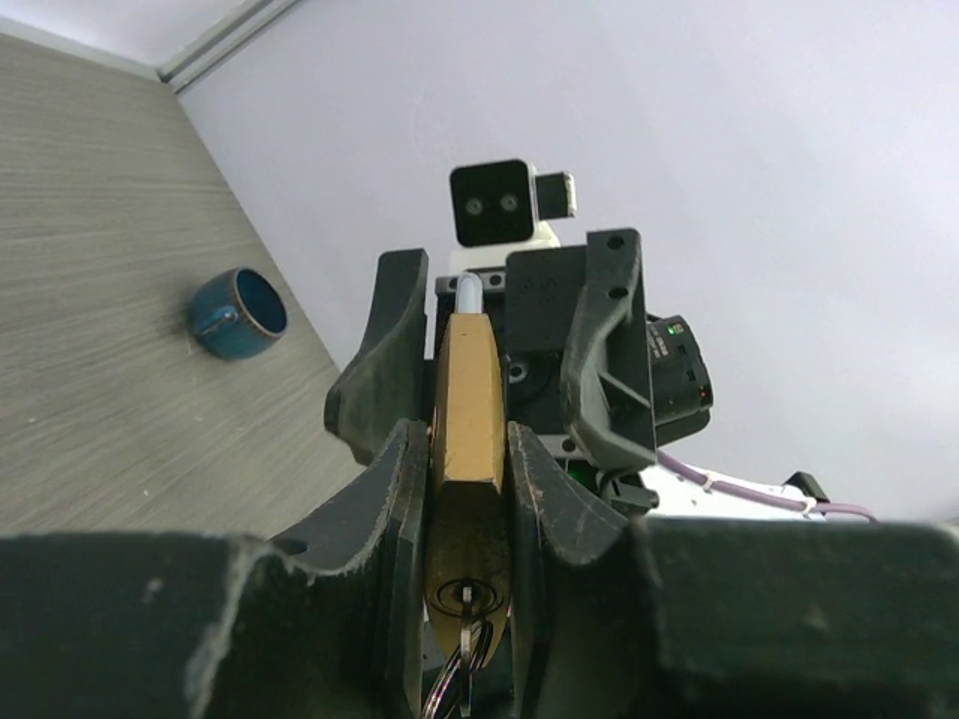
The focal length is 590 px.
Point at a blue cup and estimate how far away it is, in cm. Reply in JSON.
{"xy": [237, 313], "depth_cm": 54.7}
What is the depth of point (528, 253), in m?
0.262
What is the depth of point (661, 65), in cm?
68.5
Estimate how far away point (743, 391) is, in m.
0.765
